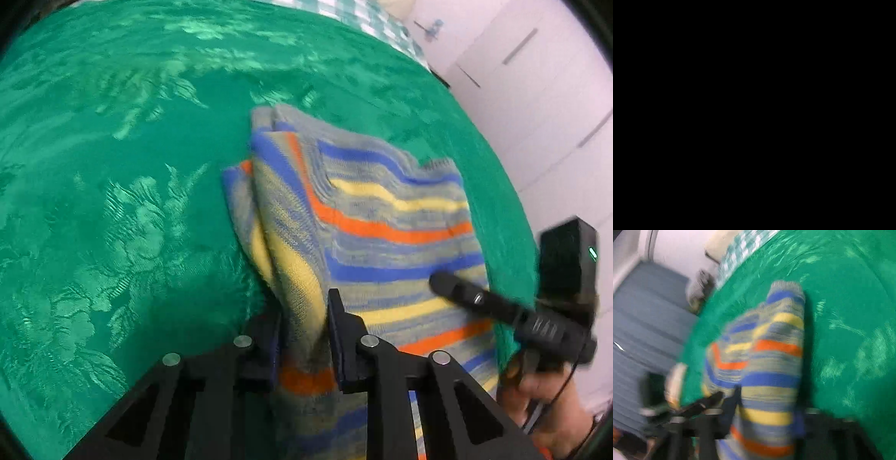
distance camera the green cloth at <852, 316>
(A) 6.6 centimeters
(B) 13.5 centimeters
Answer:
(A) 6.6 centimeters
Which is nearer to the camera, would you say: the spot at pixel <788, 458> or the spot at pixel <706, 268>?
(A) the spot at pixel <706, 268>
(B) the spot at pixel <788, 458>
Answer:
(B) the spot at pixel <788, 458>
Which of these two is further from the camera: the spot at pixel <689, 296>, the spot at pixel <733, 287>?
(A) the spot at pixel <689, 296>
(B) the spot at pixel <733, 287>
Answer:
(A) the spot at pixel <689, 296>
Looking at this photo, is the spot at pixel <817, 424> farther from the camera than the spot at pixel <698, 296>?
(A) Yes
(B) No
Answer:
(B) No
What depth does the camera see the spot at pixel <719, 305> at?
(A) 23.2 centimeters
(B) 45.8 centimeters
(C) 90.8 centimeters
(D) 179.7 centimeters
Answer:
(B) 45.8 centimeters
Report the point-to-point distance between the spot at pixel <689, 296> and the green cloth at <852, 316>.
(A) 158.7 centimeters
(B) 233.9 centimeters
Answer:
(B) 233.9 centimeters
What's the 3D distance the spot at pixel <719, 305> to the spot at pixel <706, 268>?
(A) 344.0 centimeters
(B) 188.1 centimeters
Answer:
(B) 188.1 centimeters
